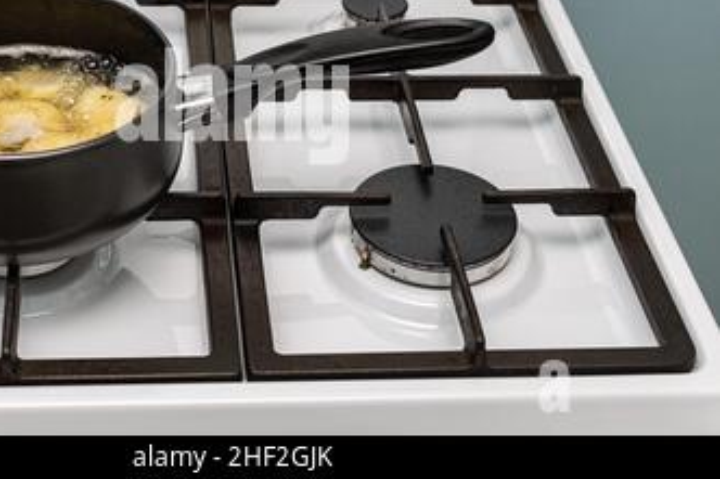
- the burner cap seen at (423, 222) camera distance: 1.31 meters
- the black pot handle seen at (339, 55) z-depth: 1.29 meters
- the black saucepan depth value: 1.19 meters
